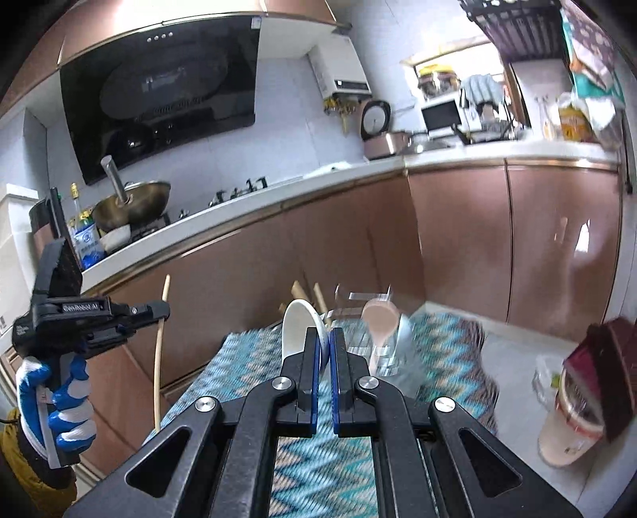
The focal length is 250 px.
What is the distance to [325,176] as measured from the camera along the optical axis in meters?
0.733

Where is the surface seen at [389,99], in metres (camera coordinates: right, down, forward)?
(0.445, -1.175, 1.330)

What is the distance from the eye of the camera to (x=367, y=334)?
32.8 cm

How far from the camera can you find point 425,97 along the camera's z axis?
44.86 inches

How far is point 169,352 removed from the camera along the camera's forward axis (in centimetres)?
54.7

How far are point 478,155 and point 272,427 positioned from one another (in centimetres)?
93.7

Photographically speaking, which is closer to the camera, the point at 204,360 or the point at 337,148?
the point at 204,360

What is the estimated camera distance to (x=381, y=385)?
0.074 meters

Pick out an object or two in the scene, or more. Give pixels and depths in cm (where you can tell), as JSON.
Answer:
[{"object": "clear holder", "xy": [394, 354]}, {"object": "pink spoon", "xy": [380, 318], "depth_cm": 30.4}, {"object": "cloth", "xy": [318, 458], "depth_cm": 26.5}, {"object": "pink lidded cup", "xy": [569, 426]}, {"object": "white counter", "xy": [358, 171], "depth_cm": 80.3}, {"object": "white ceramic spoon", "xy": [298, 322]}]

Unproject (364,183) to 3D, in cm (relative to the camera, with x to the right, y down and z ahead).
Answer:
(14.8, -31.9, 84.0)

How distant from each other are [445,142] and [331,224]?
27.02 inches

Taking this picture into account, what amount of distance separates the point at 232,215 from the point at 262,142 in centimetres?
77.5

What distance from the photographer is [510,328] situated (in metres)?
0.800

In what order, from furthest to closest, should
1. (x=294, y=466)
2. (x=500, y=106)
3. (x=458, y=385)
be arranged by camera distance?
(x=500, y=106), (x=458, y=385), (x=294, y=466)

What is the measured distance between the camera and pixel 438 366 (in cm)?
35.5

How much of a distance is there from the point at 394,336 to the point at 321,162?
51.41 inches

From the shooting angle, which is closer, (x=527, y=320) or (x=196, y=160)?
(x=527, y=320)

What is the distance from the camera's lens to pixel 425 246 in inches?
41.54
